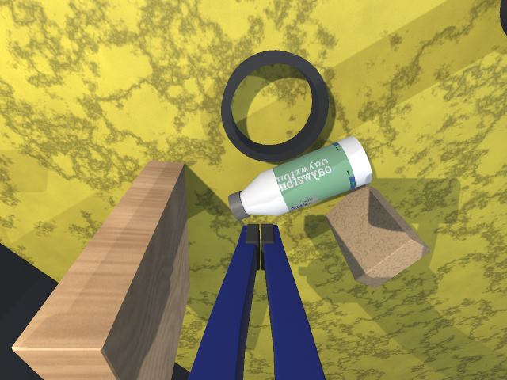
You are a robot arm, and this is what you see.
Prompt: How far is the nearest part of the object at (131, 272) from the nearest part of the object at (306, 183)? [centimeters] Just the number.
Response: 5

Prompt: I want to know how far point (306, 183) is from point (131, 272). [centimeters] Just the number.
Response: 15

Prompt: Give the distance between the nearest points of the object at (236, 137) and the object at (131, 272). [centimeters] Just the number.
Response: 6

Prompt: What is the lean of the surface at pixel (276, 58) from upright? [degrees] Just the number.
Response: 90

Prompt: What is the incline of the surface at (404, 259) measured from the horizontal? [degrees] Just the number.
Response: 0

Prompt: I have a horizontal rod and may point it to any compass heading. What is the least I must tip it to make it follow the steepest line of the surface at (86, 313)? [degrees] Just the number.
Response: 90

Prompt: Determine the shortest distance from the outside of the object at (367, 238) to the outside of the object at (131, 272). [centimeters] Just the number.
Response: 17

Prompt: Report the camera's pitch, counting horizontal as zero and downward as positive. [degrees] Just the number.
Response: 56

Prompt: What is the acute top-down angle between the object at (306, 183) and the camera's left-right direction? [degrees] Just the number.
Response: 24

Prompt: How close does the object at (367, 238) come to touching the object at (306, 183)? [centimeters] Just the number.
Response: 2

